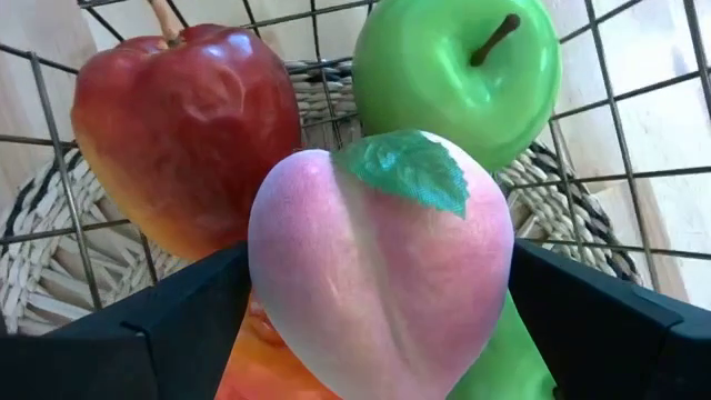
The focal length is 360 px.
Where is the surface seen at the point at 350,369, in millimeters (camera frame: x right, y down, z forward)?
(-1, 40, 85)

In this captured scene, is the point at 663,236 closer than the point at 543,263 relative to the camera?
No

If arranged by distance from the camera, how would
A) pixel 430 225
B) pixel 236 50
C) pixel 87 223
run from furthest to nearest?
pixel 87 223
pixel 236 50
pixel 430 225

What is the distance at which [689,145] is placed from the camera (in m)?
0.208

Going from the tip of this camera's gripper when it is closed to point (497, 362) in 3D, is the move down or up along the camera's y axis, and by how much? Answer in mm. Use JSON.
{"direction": "down", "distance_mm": 38}

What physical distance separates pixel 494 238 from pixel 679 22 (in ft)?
0.738

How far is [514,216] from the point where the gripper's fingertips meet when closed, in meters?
0.121

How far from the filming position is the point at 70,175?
0.594ft

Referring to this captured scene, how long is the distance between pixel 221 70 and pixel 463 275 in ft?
0.292

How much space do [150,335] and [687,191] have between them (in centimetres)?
27.1

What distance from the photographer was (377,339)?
83 mm

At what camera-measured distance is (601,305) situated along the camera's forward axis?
71 millimetres

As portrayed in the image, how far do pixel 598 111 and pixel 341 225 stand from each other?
0.195 metres

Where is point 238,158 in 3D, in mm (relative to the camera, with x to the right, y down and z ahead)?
(-36, -12, 116)

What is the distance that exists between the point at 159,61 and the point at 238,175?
0.040 meters

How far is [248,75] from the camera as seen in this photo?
0.114 meters

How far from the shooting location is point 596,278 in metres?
0.077

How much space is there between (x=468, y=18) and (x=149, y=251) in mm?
179

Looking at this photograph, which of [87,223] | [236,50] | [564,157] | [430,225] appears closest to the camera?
[430,225]

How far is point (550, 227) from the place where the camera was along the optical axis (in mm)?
201

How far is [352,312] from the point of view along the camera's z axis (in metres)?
0.081

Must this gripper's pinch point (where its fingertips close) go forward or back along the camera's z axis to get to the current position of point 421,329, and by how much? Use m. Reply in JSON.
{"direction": "back", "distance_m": 0.027}

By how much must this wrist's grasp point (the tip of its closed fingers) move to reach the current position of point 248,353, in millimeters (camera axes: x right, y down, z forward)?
(-47, 36, 17)

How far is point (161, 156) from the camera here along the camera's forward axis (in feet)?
0.360

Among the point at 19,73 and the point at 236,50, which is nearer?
the point at 236,50

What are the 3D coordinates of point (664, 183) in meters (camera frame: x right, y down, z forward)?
(0.179, -0.008, 0.207)

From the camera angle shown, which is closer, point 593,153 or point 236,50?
point 236,50
